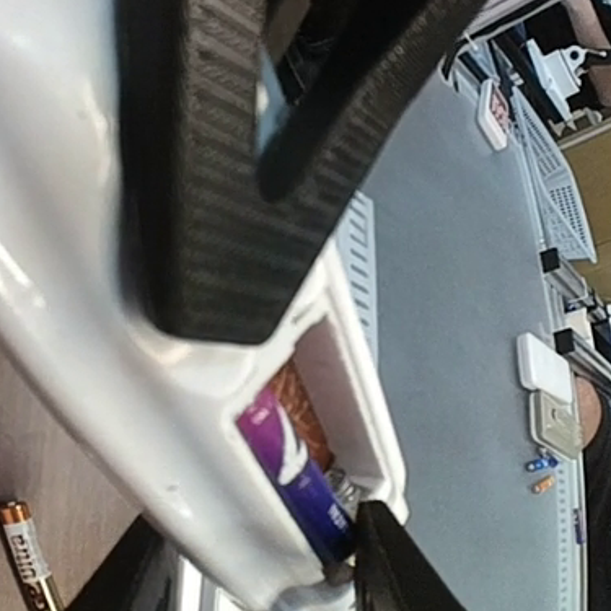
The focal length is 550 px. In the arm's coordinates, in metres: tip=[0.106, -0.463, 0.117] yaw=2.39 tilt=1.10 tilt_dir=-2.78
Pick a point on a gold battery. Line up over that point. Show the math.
Gold battery: at (25, 541)
Going straight down, the gripper lands at: (50, 506)
Offset right in the image ~ -0.012 m
Offset up in the image ~ -0.014 m
Image right, in the arm's axes = (cos(yaw), sin(yaw)) = (cos(2.39), sin(2.39)) = (-0.731, 0.683)
Image up, in the arm's axes = (-sin(yaw), cos(yaw)) = (-0.683, -0.731)
Move = offset right * image right + offset up * image up = -0.012 * (-0.731, 0.683) + (-0.014) * (-0.683, -0.731) = (0.018, 0.002) m
Goal = tip + move = (0.106, -0.463) + (0.018, 0.002) = (0.124, -0.461) m
Distance to move = sqrt(0.018**2 + 0.002**2) = 0.018 m
Lined up already (within 0.02 m)? 0.018 < 0.02, so yes
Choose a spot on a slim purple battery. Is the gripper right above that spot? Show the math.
Slim purple battery: at (264, 424)
Going straight down, the gripper lands at: (50, 506)
Offset right in the image ~ -0.024 m, after correcting for the viewing angle (in raw pixels, the point is right of the landing spot)
Offset up in the image ~ 0.014 m
Image right, in the arm's axes = (cos(yaw), sin(yaw)) = (cos(2.39), sin(2.39)) = (-0.731, 0.683)
Image up, in the arm's axes = (-sin(yaw), cos(yaw)) = (-0.683, -0.731)
Move = offset right * image right + offset up * image up = -0.024 * (-0.731, 0.683) + 0.014 * (-0.683, -0.731) = (0.008, -0.027) m
Goal = tip + move = (0.106, -0.463) + (0.008, -0.027) = (0.114, -0.490) m
Distance to move = sqrt(0.008**2 + (-0.027)**2) = 0.028 m
Lined up (within 0.02 m)? 0.028 >= 0.02, so no
